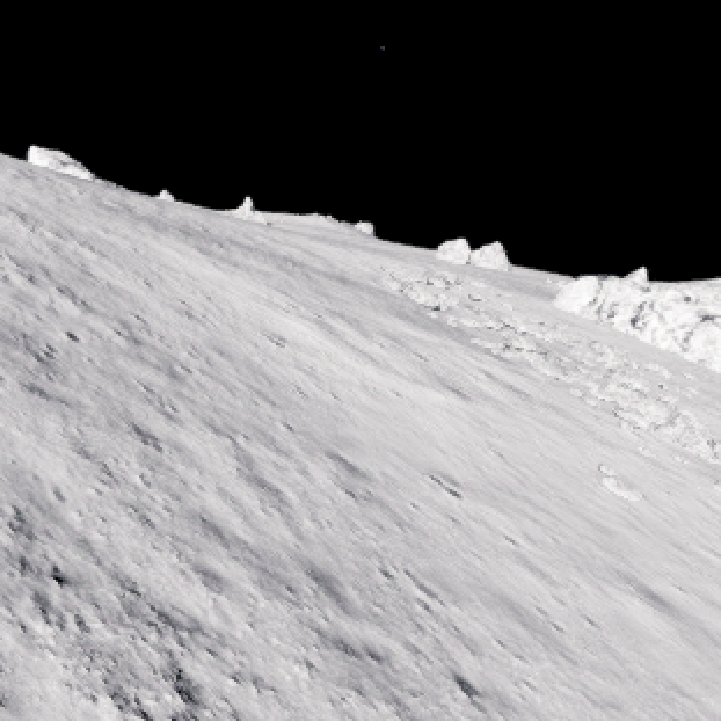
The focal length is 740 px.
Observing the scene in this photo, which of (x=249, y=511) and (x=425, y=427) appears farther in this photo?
(x=425, y=427)

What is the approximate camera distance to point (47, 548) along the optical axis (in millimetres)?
8231

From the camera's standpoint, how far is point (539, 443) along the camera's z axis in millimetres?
21510

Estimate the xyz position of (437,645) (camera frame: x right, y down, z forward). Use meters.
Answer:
(0.98, 3.90, 10.88)

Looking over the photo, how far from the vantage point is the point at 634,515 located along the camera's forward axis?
771 inches

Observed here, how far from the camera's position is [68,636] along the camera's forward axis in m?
7.26

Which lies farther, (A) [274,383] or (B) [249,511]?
(A) [274,383]

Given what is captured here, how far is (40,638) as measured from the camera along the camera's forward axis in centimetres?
703

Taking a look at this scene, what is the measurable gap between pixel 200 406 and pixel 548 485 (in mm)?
9213

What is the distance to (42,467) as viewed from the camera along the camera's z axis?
9608 millimetres

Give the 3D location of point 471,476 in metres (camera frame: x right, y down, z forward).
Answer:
(2.39, 2.54, 17.50)

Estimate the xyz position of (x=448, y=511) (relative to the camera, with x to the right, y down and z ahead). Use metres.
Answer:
(1.63, 2.90, 15.23)

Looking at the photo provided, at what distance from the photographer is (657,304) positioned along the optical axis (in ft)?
132

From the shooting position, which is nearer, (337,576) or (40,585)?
(40,585)

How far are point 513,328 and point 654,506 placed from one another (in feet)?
45.5

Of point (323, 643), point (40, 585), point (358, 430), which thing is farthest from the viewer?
point (358, 430)

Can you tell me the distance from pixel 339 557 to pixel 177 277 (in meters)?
13.4

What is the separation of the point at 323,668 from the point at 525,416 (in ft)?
50.1

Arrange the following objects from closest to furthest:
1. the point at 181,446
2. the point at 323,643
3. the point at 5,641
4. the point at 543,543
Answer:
the point at 5,641 < the point at 323,643 < the point at 181,446 < the point at 543,543

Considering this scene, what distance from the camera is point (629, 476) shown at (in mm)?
22043

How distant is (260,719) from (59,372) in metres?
7.10

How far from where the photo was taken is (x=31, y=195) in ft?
84.2

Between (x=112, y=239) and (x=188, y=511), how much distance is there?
51.9ft
